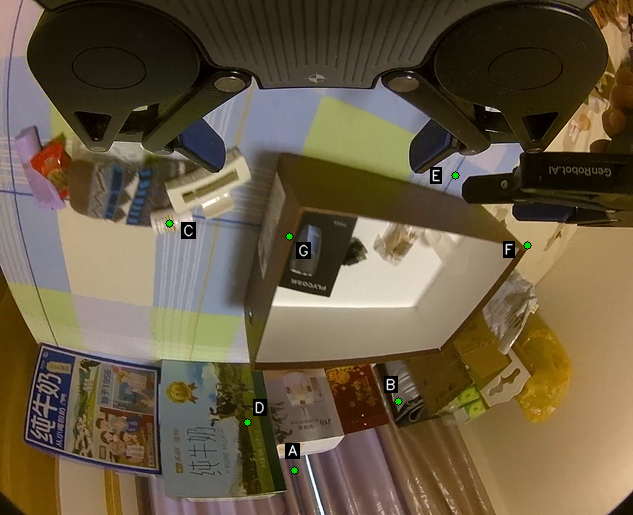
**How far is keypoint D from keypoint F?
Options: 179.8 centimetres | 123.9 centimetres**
123.9 centimetres

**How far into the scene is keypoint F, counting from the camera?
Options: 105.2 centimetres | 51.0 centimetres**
105.2 centimetres

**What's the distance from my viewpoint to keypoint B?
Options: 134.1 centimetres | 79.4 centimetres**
134.1 centimetres

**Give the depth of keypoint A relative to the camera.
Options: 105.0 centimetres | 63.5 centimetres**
105.0 centimetres

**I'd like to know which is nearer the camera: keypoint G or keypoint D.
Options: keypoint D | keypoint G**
keypoint G

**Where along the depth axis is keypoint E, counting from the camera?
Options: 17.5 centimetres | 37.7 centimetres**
37.7 centimetres

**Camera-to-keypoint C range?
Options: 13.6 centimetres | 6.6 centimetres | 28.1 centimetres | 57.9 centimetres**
28.1 centimetres

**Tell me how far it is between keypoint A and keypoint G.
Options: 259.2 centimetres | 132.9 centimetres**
132.9 centimetres

